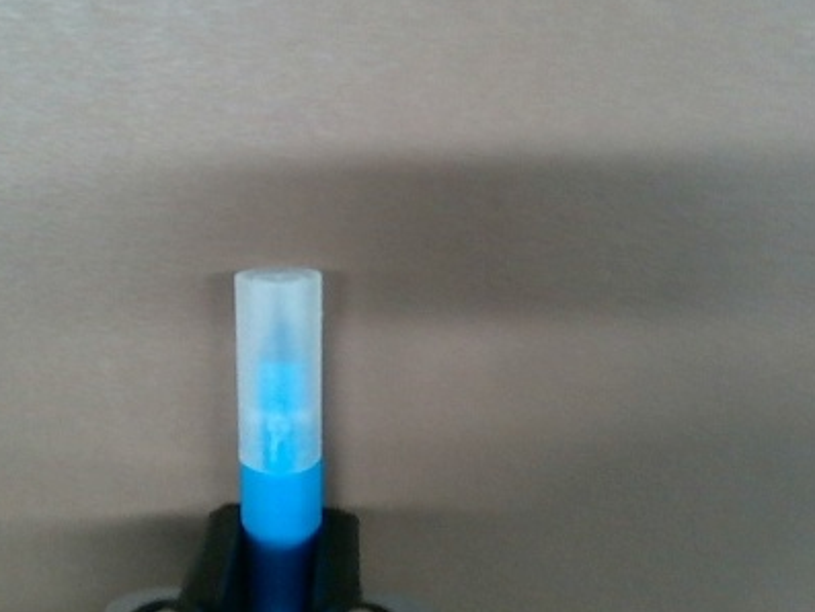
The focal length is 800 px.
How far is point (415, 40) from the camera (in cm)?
14.2
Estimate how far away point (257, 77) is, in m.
0.144
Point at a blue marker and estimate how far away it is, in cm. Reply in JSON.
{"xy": [278, 300], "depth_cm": 12.9}
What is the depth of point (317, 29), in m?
0.142
